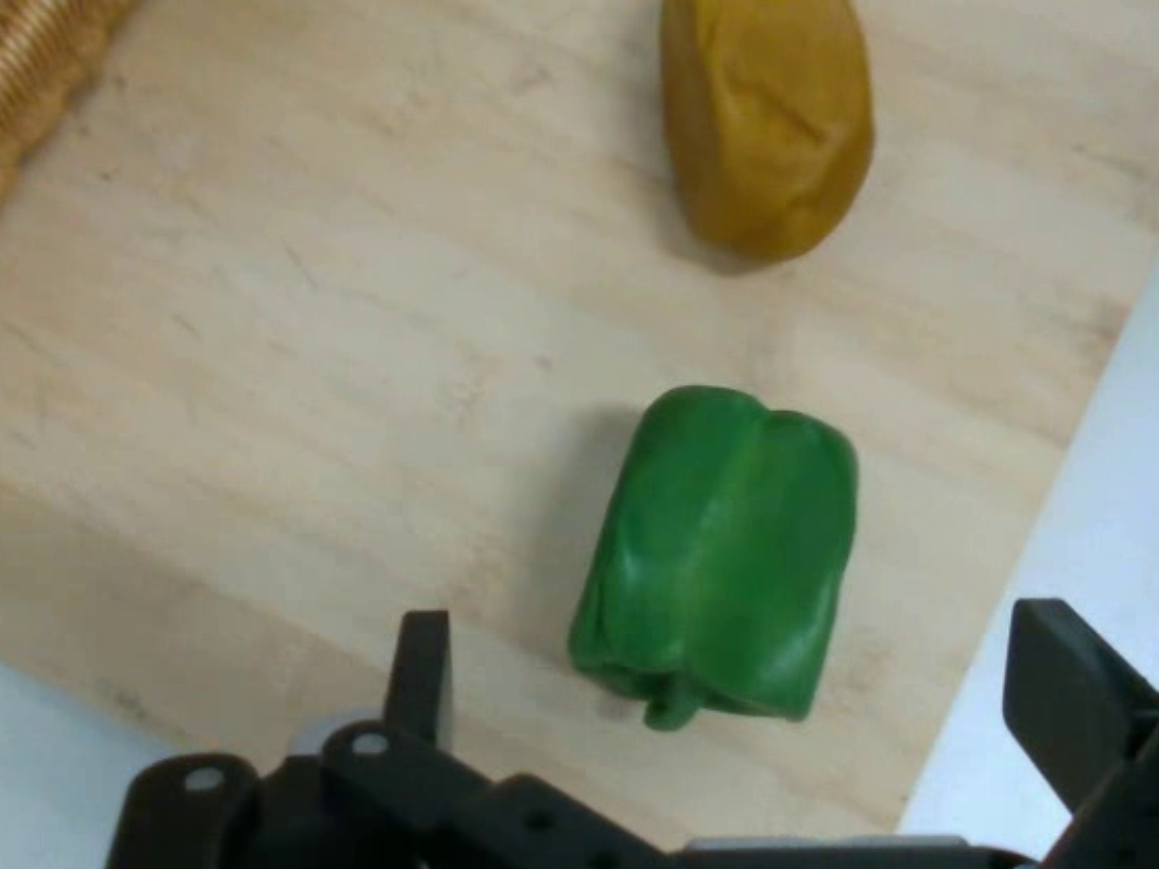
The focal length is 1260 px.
The true width of the blocky green bell pepper is 59mm.
In real life, the blocky green bell pepper is about 87mm long.
